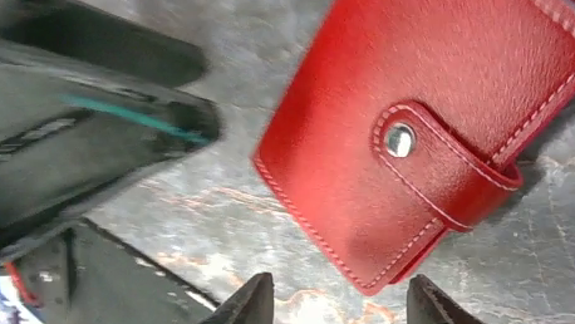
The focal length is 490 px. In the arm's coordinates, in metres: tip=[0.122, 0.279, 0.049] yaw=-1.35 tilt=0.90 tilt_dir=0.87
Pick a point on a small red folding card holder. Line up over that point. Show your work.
Small red folding card holder: at (450, 50)
Where the gripper would land: (373, 272)
Gap right in the picture ≈ 0.026 m
Gap up in the picture ≈ 0.068 m
Picture right, in the arm's axes = (cos(yaw), sin(yaw)) = (cos(-1.35), sin(-1.35)) = (0.219, -0.976)
Picture up, in the arm's axes = (-sin(yaw), cos(yaw)) = (0.976, 0.219)
Move = gap right × picture right + gap up × picture up = 0.026 × (0.219, -0.976) + 0.068 × (0.976, 0.219) = (0.072, -0.010) m
Target = tip + move = (0.122, 0.279) + (0.072, -0.010) = (0.194, 0.269) m
Distance to move = √(0.072² + (-0.010)²) = 0.073 m
Lined up before the move (within 0.02 m)? 0.073 ≥ 0.02, so no
